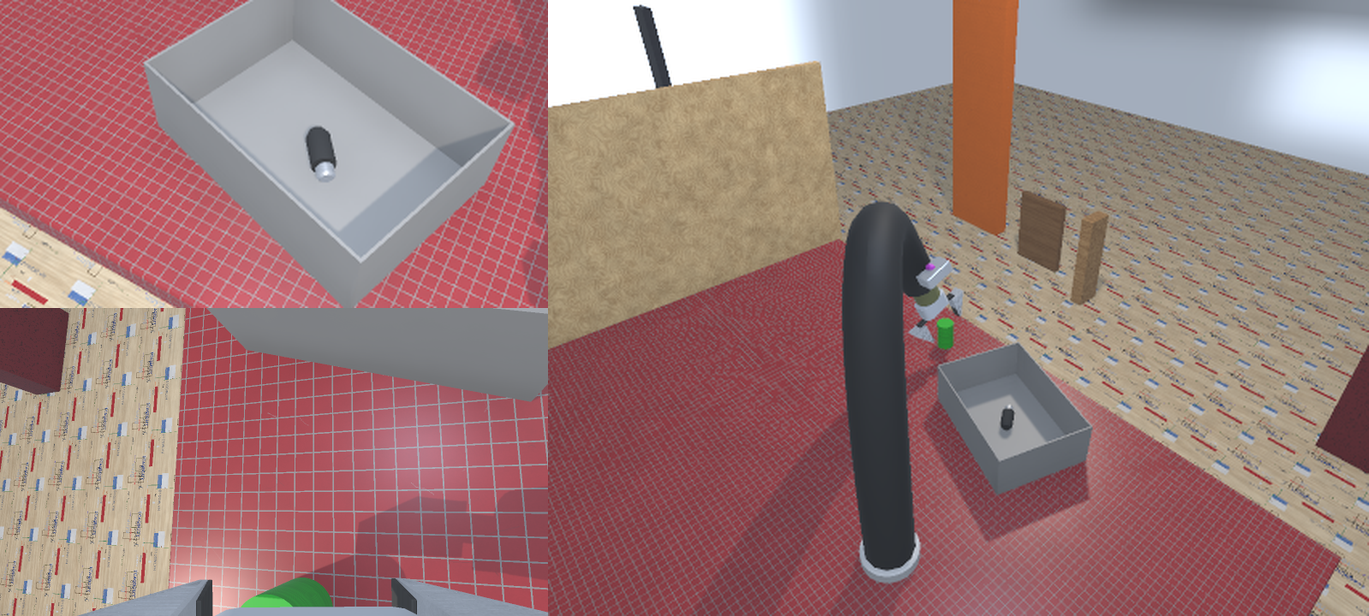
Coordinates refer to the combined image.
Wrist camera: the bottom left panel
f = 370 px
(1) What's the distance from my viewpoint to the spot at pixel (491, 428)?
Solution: The estimated depth of the spot at pixel (491, 428) from the camera is 201 mm.
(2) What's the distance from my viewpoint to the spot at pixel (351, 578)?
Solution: The estimated depth of the spot at pixel (351, 578) from the camera is 214 mm.
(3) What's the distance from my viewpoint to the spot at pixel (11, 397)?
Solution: The estimated depth of the spot at pixel (11, 397) from the camera is 1692 mm.
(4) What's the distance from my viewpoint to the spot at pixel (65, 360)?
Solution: The estimated depth of the spot at pixel (65, 360) from the camera is 1603 mm.
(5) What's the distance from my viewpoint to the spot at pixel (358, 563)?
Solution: The estimated depth of the spot at pixel (358, 563) from the camera is 214 mm.
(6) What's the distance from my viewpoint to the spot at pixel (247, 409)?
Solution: The estimated depth of the spot at pixel (247, 409) from the camera is 256 mm.
